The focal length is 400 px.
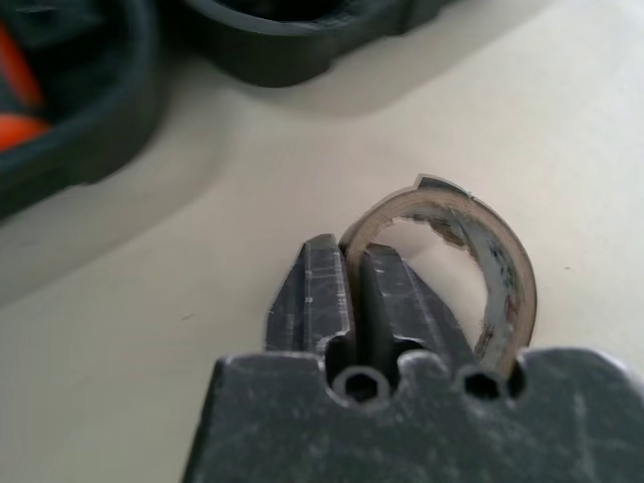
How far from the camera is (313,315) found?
66 mm

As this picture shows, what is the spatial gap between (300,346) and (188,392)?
0.045 meters

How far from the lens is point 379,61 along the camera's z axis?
0.426 ft

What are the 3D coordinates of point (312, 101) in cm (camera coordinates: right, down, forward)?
(-0.2, -4.2, 12.3)

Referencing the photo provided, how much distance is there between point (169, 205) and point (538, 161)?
111 mm

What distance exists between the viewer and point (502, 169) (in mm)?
121

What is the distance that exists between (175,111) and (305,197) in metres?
0.046

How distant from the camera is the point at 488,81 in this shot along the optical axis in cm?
13.3

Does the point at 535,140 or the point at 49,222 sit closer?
the point at 49,222

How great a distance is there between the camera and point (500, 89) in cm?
13.2

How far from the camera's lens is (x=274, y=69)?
0.116 m

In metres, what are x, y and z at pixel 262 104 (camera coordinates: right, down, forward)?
(-0.017, -0.041, 0.121)

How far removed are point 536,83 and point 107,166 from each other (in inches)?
5.42

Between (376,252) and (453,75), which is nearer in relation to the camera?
(376,252)

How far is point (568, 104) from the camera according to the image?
0.438 ft

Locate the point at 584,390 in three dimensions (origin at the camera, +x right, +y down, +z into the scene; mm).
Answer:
(32, 19, 48)

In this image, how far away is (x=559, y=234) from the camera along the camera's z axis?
11.5cm

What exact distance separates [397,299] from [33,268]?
0.089m

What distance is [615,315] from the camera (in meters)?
0.109

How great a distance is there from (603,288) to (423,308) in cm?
7.5
